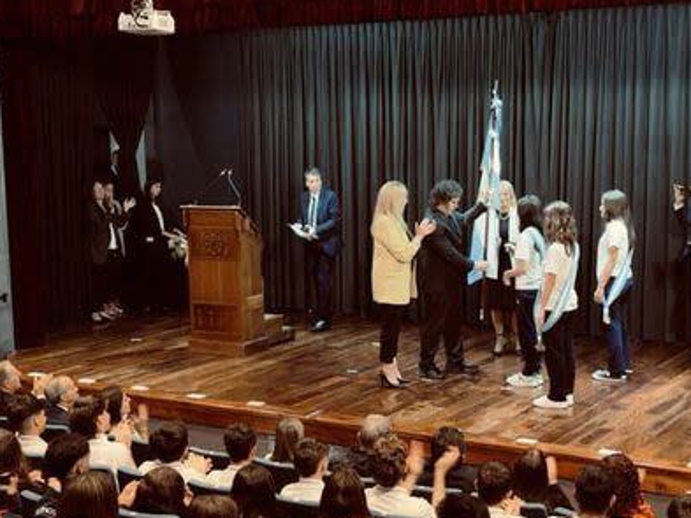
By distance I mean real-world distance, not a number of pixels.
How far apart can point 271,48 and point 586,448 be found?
22.9ft

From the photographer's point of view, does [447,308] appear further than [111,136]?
No

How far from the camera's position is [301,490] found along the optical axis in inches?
193

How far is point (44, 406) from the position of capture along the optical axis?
20.7 feet

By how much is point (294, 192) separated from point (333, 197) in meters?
1.79

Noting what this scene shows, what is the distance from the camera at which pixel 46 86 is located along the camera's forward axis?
11.6m

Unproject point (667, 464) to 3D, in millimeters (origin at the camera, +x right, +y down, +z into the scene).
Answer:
(1865, 1197, 6714)

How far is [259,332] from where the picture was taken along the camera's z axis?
403 inches

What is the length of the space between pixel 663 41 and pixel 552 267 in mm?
3850

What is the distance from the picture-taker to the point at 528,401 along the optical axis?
835 cm

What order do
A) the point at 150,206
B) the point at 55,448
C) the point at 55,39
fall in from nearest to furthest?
1. the point at 55,448
2. the point at 55,39
3. the point at 150,206

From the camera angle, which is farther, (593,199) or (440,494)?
(593,199)

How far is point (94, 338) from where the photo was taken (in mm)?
11238

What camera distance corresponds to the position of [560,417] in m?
7.86

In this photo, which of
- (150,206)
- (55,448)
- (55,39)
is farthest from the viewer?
(150,206)

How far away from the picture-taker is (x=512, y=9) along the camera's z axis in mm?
8307

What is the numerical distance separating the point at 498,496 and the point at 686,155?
6.77 m

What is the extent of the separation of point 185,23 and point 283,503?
5595 millimetres

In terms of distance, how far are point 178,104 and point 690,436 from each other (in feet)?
25.1

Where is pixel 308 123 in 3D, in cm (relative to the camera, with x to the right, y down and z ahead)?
(-41, -150, 1259)

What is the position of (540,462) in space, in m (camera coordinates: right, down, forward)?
(0.84, 0.88, 4.95)

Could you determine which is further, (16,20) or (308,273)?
(308,273)

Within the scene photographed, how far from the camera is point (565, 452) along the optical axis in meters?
6.98
